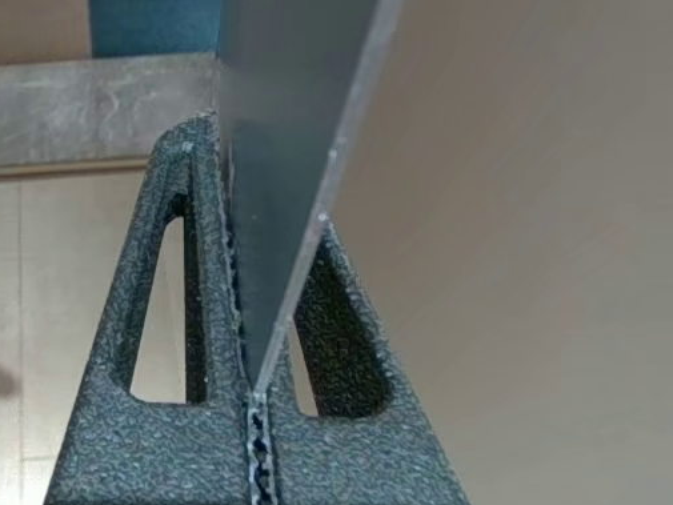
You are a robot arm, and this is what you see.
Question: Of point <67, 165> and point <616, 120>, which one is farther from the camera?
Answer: point <67, 165>

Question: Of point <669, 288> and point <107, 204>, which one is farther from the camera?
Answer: point <107, 204>

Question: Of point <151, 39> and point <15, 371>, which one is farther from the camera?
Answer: point <151, 39>

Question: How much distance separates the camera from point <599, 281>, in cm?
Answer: around 38.3 cm

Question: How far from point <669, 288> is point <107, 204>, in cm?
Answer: around 92.8 cm

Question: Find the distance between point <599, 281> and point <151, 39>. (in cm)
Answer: around 111.0 cm

